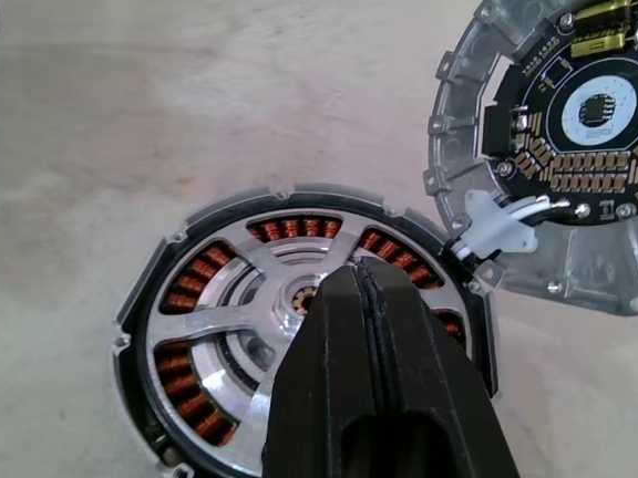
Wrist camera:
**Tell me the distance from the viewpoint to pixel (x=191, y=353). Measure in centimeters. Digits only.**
10.5

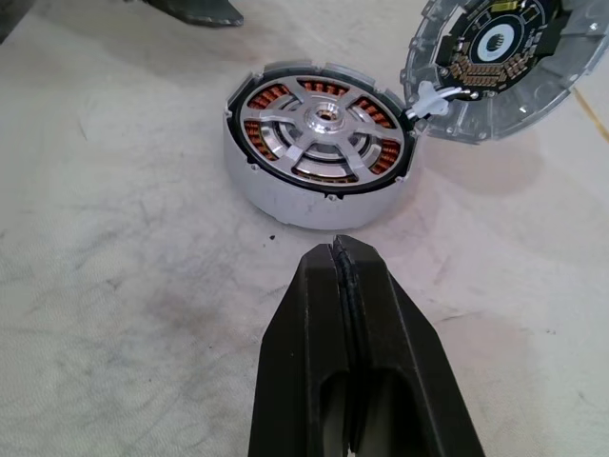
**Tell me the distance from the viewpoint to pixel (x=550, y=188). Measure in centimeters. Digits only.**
21.3

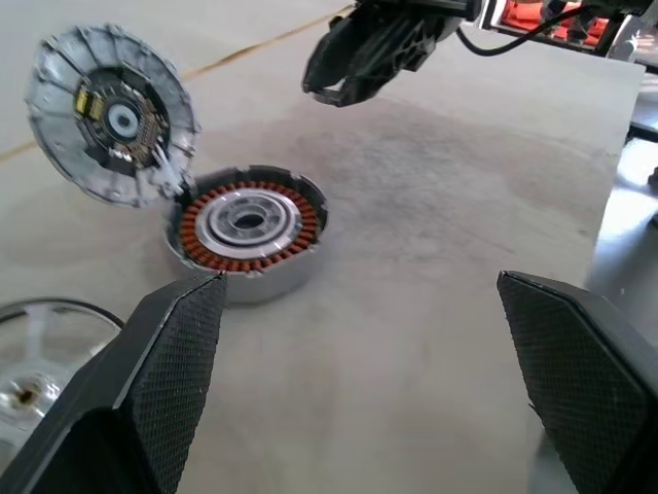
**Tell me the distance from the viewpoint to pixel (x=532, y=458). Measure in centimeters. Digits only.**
17.1

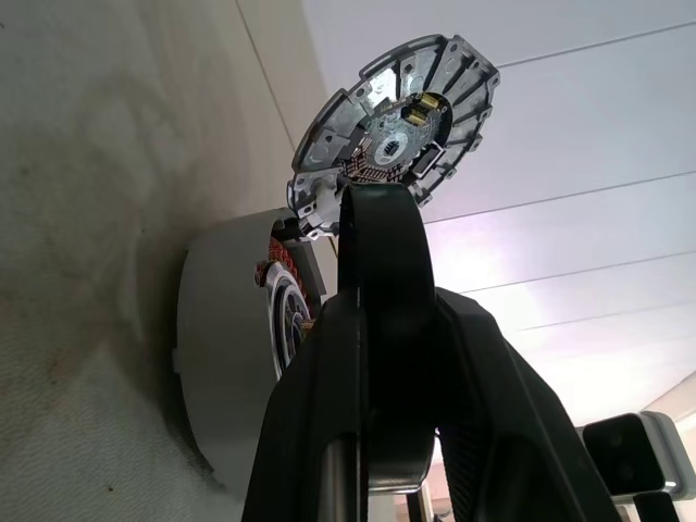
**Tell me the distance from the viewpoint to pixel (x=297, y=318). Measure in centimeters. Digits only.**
14.8

